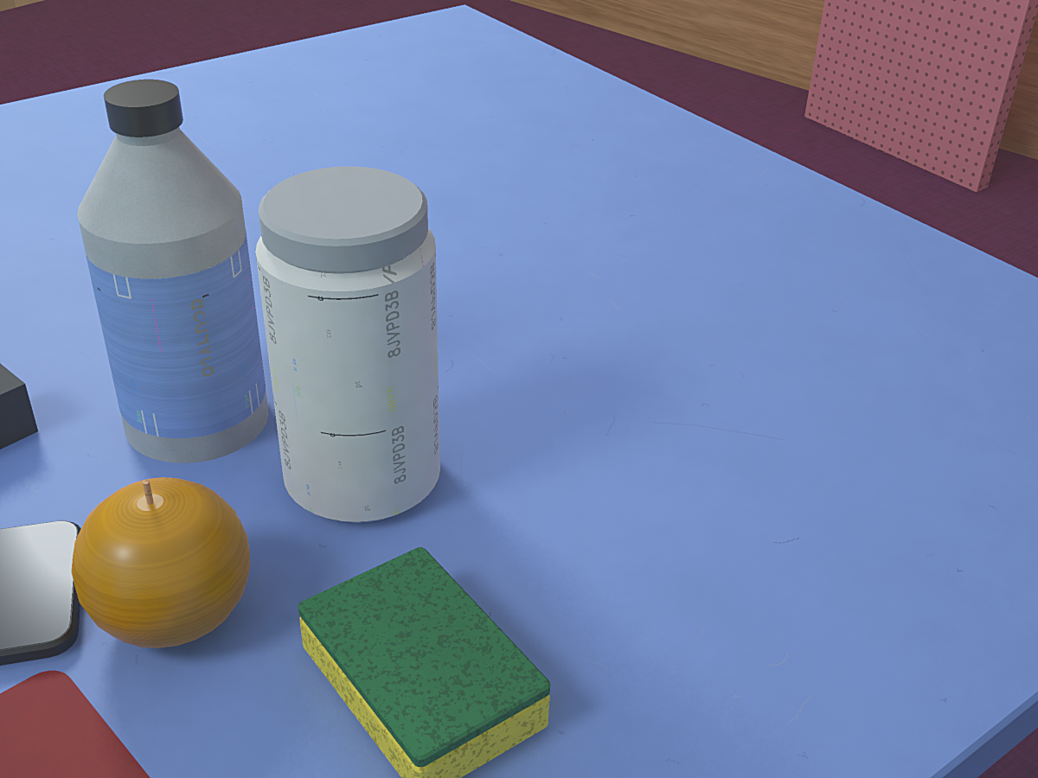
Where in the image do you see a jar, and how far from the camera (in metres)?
[352, 340], 0.465 metres

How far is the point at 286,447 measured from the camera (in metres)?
0.52

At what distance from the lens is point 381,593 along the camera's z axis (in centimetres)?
46.0

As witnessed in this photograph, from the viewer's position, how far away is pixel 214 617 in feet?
1.48

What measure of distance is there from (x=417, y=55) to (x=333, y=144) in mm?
187

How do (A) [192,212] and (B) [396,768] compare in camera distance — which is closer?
(B) [396,768]

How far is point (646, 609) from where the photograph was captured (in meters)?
0.49

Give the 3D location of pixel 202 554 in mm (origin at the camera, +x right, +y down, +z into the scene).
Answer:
(-117, 61, 439)

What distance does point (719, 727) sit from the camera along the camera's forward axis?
443 mm

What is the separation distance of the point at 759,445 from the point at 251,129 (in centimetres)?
48.0

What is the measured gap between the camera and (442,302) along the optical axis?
681 millimetres

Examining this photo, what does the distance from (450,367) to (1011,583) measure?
0.956 ft

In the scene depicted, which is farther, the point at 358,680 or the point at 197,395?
the point at 197,395

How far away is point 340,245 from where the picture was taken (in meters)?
0.44

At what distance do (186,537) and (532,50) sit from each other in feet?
2.25

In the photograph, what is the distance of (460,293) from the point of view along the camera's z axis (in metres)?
0.69

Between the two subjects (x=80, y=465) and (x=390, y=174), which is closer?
(x=390, y=174)

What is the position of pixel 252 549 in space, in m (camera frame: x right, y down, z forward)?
(-0.116, 0.070, 0.514)
